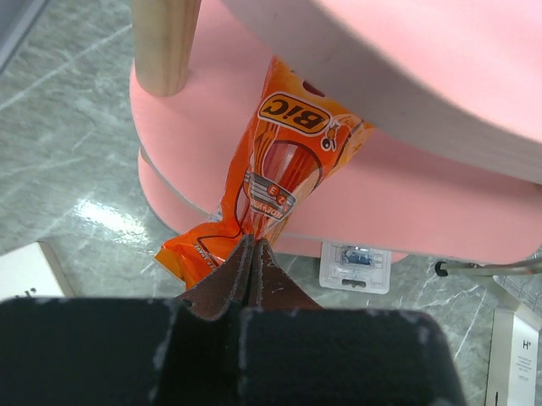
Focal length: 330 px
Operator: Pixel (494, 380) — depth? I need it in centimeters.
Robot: 49.5 cm
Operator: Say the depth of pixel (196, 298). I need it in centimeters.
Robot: 8.0 cm
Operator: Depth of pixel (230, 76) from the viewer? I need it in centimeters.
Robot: 22.4 cm
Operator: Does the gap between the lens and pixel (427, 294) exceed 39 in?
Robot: nope
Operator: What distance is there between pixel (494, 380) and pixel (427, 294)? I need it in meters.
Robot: 0.166 m
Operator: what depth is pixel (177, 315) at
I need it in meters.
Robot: 0.038 m
